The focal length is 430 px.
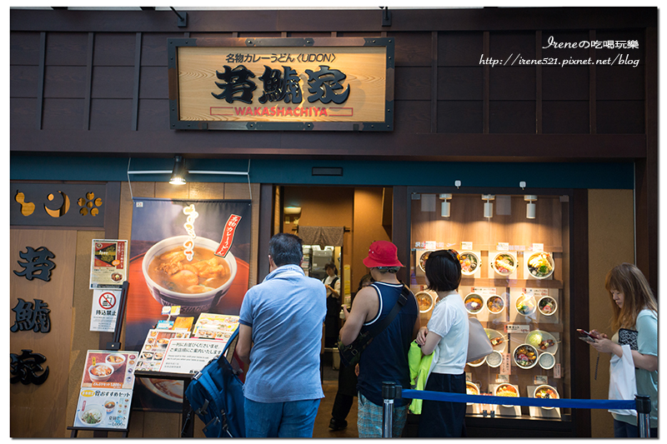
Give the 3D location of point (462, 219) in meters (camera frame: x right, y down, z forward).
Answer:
(1.23, -0.02, 4.14)

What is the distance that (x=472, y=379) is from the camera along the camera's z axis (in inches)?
161

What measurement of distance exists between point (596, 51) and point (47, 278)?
5.37 meters

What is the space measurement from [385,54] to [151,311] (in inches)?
121

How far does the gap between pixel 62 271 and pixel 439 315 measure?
3473mm

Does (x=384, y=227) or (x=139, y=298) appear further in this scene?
(x=384, y=227)

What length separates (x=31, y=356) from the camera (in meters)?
4.00

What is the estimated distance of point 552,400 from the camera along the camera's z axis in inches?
94.1

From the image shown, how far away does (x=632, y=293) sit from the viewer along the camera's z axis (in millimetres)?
2697

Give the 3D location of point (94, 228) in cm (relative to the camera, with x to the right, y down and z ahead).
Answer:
(-224, 6, 408)

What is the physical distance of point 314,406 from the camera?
8.46 feet

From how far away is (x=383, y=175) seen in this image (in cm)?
402

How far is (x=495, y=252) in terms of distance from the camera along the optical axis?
13.6ft

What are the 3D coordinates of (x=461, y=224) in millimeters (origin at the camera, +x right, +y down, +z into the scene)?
(1221, 24, 4145)

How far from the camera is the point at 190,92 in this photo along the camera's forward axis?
384 cm

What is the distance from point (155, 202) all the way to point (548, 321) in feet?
12.5

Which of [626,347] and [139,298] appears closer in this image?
[626,347]

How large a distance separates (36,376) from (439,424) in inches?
143

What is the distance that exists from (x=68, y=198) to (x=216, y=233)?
1.49 m

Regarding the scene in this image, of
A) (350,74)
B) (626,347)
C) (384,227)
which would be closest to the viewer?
(626,347)

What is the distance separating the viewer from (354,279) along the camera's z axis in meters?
7.52

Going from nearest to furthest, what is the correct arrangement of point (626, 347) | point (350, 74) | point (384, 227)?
point (626, 347), point (350, 74), point (384, 227)

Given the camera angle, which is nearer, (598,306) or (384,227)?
(598,306)
